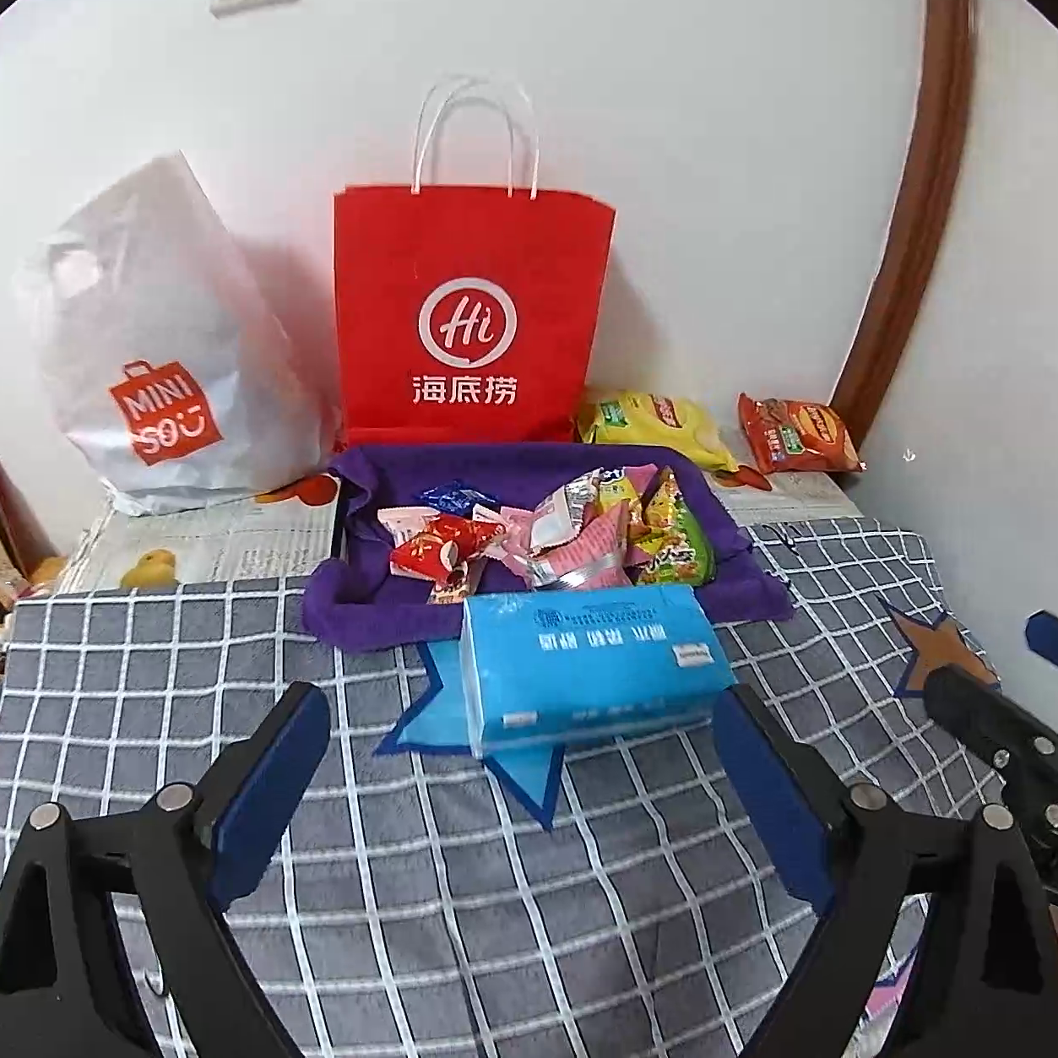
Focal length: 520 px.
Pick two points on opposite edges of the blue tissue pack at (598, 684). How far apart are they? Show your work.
Physical size ≈ 8.9 cm
Opposite edges: (588, 591), (604, 736)
Size in the image = √((604 - 588)² + (736 - 591)²) = 146 px
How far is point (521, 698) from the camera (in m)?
0.264
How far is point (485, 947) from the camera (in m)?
0.202
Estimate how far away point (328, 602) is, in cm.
31.8
